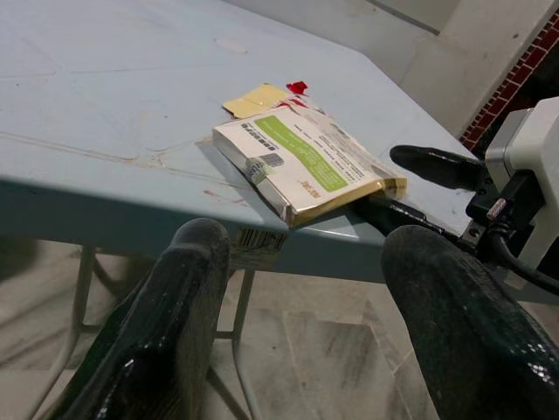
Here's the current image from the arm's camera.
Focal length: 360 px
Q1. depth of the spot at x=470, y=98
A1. Approx. 1071 millimeters.

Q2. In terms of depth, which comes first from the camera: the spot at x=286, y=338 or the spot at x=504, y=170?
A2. The spot at x=504, y=170.

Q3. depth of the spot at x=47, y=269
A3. Approx. 880 millimeters.

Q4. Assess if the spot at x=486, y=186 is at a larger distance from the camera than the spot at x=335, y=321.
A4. No.

